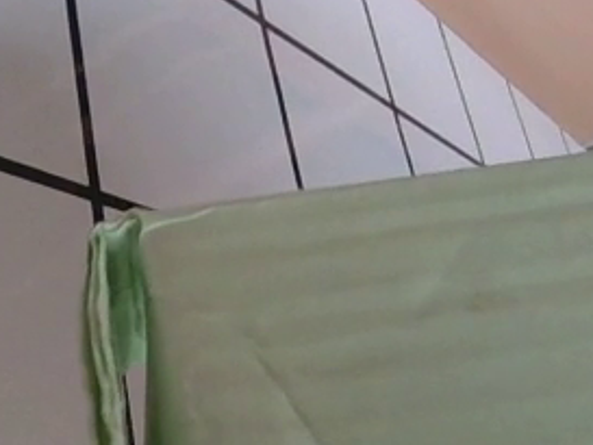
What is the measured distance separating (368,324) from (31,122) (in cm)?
15.0

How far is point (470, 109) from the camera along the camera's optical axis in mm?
505

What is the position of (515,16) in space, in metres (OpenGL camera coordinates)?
(0.135, 0.129, -0.588)

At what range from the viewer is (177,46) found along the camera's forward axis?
268 mm

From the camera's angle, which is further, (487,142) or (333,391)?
(487,142)

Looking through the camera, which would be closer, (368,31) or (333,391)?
(333,391)

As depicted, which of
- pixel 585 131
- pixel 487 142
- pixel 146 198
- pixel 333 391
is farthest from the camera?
pixel 585 131

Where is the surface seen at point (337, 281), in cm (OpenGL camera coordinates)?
(0.3, -0.5, -7.1)

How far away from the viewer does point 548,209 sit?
8.1 centimetres

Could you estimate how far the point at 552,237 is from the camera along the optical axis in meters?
0.078

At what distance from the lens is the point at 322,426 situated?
0.206 ft

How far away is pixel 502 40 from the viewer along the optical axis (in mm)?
600

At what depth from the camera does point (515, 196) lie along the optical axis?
82 mm

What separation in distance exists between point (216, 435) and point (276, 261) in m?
0.016

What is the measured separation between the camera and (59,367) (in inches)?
6.89

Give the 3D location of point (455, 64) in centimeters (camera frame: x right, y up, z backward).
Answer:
(8.7, 8.8, -51.8)

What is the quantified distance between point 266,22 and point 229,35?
34mm

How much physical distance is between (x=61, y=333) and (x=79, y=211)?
34 mm

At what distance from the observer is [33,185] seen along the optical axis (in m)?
0.191

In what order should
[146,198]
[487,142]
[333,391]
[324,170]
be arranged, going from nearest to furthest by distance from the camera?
[333,391] → [146,198] → [324,170] → [487,142]

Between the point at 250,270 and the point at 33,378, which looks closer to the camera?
the point at 250,270

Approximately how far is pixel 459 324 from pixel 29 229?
0.135 m
